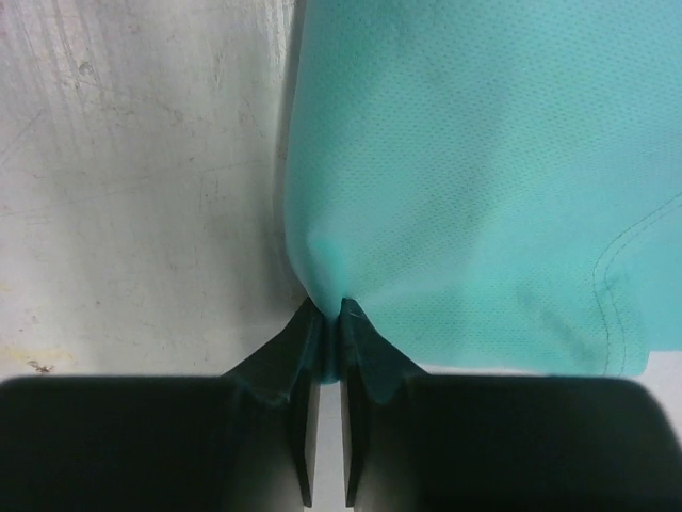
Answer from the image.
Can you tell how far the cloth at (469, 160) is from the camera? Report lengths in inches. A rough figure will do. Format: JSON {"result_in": 5}
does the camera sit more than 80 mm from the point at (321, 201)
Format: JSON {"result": true}
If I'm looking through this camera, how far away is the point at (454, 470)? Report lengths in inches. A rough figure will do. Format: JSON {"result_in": 1}
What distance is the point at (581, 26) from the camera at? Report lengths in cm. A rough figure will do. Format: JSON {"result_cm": 11}
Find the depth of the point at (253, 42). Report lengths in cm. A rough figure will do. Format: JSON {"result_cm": 11}
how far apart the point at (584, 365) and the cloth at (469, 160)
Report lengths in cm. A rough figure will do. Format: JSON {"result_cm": 11}
